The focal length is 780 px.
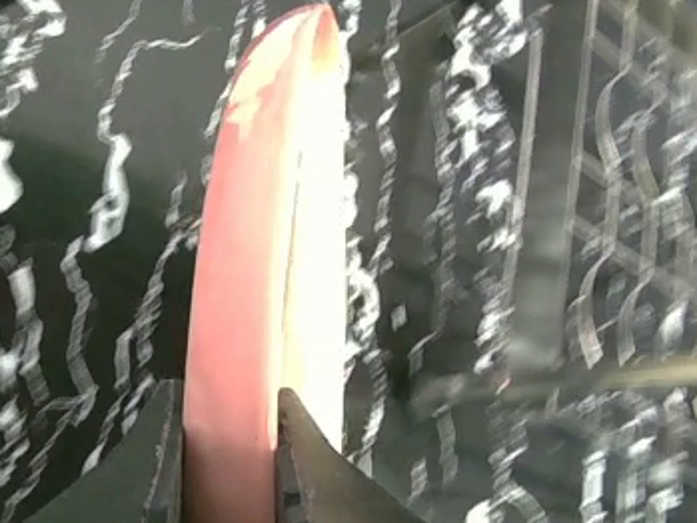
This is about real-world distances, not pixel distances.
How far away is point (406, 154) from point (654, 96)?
27.4cm

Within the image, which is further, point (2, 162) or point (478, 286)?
point (478, 286)

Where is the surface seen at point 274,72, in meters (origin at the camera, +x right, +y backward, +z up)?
(-0.013, -0.131, 0.031)

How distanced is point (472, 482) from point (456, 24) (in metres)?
0.272

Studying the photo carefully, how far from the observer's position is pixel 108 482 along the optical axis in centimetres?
8.9

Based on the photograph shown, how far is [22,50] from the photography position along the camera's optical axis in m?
0.313

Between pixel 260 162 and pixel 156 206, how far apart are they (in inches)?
9.10

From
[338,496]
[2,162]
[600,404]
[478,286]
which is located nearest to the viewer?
[338,496]

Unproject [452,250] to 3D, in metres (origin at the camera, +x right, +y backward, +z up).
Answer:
(0.057, -0.454, 0.006)

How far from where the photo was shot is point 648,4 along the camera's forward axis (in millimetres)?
634

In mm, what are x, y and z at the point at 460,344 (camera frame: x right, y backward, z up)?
(61, -445, -47)

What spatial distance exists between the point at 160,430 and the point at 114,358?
0.712 feet

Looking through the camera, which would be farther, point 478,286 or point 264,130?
point 478,286

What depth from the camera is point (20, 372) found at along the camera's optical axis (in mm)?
288

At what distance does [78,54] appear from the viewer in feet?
1.079

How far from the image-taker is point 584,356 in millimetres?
514

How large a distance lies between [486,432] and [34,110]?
0.960 feet

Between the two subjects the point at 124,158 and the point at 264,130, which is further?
the point at 124,158

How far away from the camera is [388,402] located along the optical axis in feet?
1.327

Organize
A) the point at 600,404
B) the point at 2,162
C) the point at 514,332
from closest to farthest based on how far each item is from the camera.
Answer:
the point at 2,162, the point at 514,332, the point at 600,404

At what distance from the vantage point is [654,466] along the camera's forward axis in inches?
21.31

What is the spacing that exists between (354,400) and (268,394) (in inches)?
11.34

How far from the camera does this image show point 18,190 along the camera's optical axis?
30.1 centimetres
